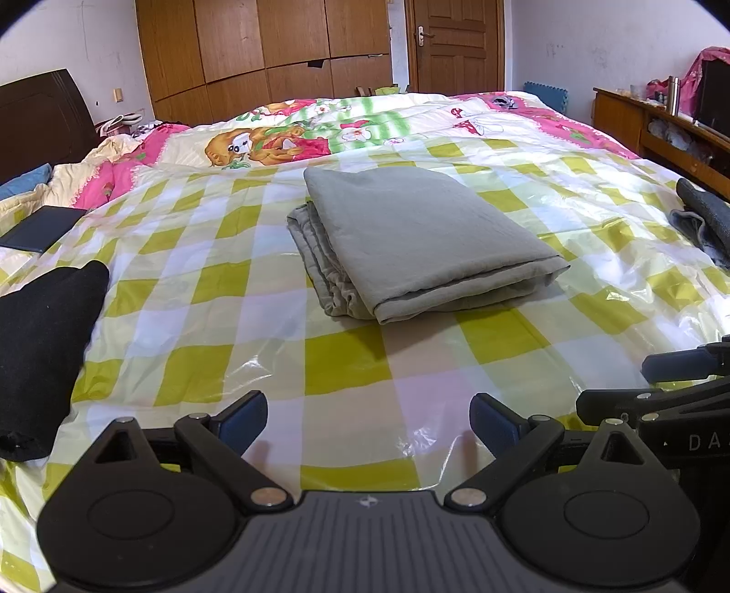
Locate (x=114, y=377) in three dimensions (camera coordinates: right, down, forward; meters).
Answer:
(-0.204, 0.048, 0.216)

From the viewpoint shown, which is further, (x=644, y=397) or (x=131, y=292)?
(x=131, y=292)

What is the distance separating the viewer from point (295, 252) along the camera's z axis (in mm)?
313

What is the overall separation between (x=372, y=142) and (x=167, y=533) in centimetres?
66.9

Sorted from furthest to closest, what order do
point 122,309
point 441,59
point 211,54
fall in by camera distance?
point 441,59
point 211,54
point 122,309

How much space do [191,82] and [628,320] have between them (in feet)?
8.11

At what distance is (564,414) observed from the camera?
0.520 ft

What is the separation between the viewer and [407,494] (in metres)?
0.06

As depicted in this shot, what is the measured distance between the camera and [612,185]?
0.42 meters

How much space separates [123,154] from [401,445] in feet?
4.24

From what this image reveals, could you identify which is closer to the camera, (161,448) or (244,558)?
(244,558)

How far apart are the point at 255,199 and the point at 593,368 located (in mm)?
403

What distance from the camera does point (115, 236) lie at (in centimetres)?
38.4

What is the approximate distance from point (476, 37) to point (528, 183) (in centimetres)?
280.8

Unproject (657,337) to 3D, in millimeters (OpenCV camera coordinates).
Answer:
(222, 15, 190)

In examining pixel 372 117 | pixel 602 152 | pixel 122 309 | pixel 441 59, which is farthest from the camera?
pixel 441 59

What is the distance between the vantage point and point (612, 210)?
1.180 ft

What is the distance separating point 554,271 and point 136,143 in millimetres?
1360

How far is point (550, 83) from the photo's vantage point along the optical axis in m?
1.84

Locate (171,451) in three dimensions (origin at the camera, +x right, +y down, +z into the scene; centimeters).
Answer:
(-5.8, 3.9, 8.2)

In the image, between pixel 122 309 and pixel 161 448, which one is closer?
pixel 161 448

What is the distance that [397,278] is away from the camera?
220 millimetres

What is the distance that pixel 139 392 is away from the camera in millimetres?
203
